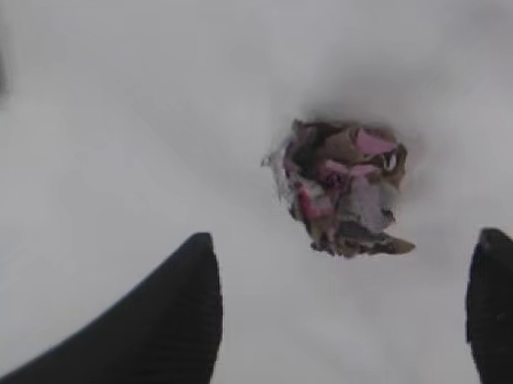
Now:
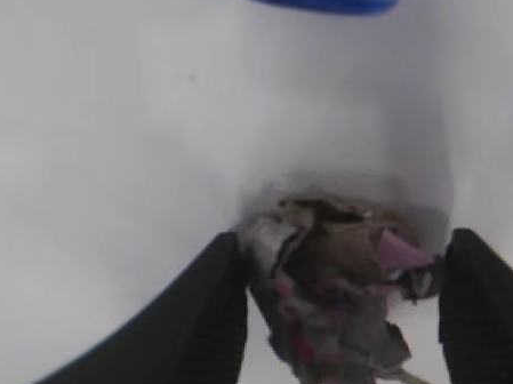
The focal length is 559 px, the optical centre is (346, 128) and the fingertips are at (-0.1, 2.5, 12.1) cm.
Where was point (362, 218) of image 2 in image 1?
[347, 127]
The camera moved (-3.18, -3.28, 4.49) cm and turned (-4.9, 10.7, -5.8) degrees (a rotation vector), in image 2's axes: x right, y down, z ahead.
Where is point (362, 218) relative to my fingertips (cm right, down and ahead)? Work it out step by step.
Same point in image 1: (347, 127)
Lens distortion: small
With the camera's turn undone = (347, 127) rotated by (4.9, -10.7, 5.8) degrees = (244, 73)
Parallax in y = 73 - 218 = -145 px
Pixels from centre = 73 - 128 = -55 px
Depth = (focal length * move down - pixels from centre * move ahead) / parallax = (559 * (-3.28) - (-55) * 4.49) / (-145) = (-1833.52 - (-246.95)) / (-145) = -1586.57 / (-145) = 10.9 cm
Right of the camera = (x - centre x) * depth / focal length = (362 - 346) * 10.9 / 559 = 0.3 cm
Down from the camera = (y - centre y) * depth / focal length = (218 - 128) * 10.9 / 559 = 1.8 cm
From the fingertips = (right, down, depth) - fingertips = (0.3, 1.8, 10.9) - (-0.1, 2.5, 12.1) = (0.4, -0.7, -1.2) cm
Between the fingers? maybe
